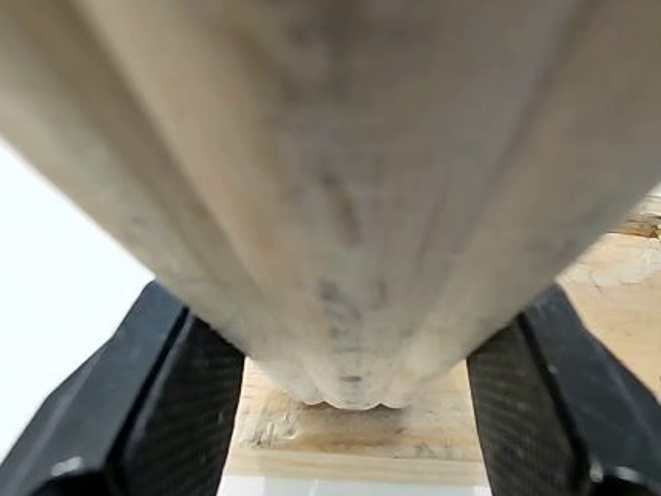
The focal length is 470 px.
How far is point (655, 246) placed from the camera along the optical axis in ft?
0.522

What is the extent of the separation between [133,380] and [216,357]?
15 millimetres

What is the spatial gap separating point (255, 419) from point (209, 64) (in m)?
0.093

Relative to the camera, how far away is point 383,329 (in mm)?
64

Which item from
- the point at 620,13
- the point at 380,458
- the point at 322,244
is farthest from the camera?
the point at 380,458

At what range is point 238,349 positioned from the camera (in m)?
0.079

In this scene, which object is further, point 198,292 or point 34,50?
point 198,292

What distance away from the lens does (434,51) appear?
0.031m

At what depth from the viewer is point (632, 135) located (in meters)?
0.035

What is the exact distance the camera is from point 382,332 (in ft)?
0.212

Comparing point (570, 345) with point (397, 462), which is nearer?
point (570, 345)

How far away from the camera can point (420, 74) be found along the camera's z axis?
32mm

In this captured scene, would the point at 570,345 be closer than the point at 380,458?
Yes

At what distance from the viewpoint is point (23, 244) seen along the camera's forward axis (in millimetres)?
188

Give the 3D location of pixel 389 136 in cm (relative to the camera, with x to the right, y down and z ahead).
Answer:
(0.5, -0.9, 3.6)

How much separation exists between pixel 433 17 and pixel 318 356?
5.5 cm

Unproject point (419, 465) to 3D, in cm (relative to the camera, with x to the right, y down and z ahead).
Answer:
(2.1, 5.0, 10.7)

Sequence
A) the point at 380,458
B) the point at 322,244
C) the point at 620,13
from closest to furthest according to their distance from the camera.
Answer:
the point at 620,13
the point at 322,244
the point at 380,458

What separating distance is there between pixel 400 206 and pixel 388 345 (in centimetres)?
3.1

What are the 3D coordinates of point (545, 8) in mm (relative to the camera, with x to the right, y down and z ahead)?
(14, -15, 28)

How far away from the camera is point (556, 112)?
0.034 m
